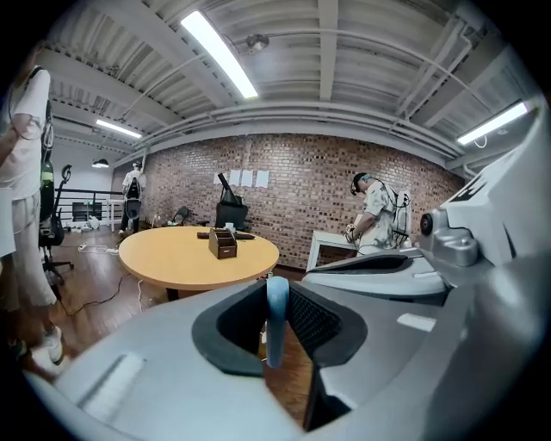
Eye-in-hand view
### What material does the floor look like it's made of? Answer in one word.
Wood

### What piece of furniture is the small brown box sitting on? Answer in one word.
Table

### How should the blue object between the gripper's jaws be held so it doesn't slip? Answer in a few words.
Firmly, with both jaws closed evenly

### how far away is pixel 157,183 from the camera in this shot
Tell me briefly.
I'd estimate 9.9 ft.

### Let me know the depth of the box at 222,244. Tell me briefly.
Approximately 2.1 ft.

